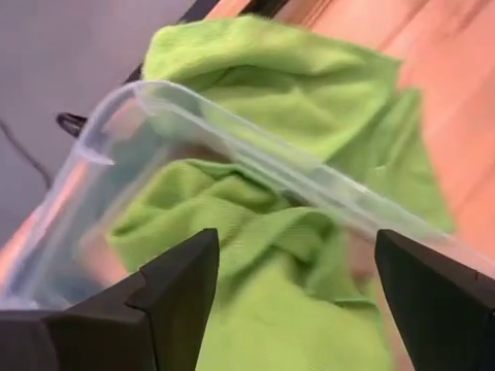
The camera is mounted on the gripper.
Measured only along the gripper's pointing direction, how far away from the fingertips is the green towel seen at 297,80?
A: 20.4 cm
B: 39.9 cm
A
Vertically, in the tool's frame, how far is it from the tool tip's line to the green towel seen at 297,80?
A: down 4.4 cm
B: up 4.4 cm
B
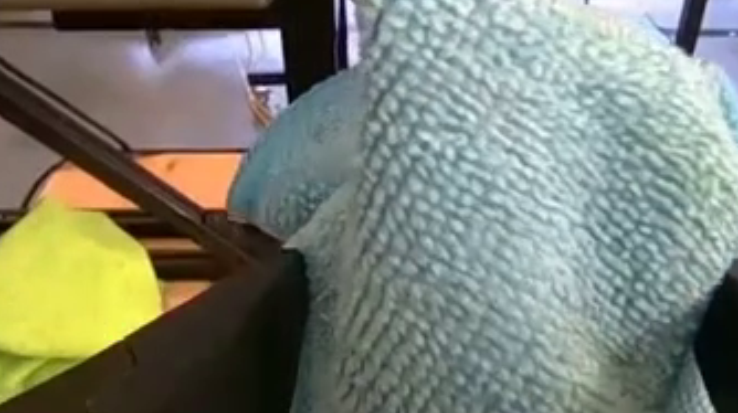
Vertically, in the tool's frame, how far is it from the tool tip's line to the sky-blue fuzzy microfiber towel seen at 507,184?
A: up 2.1 cm
B: down 2.1 cm
A
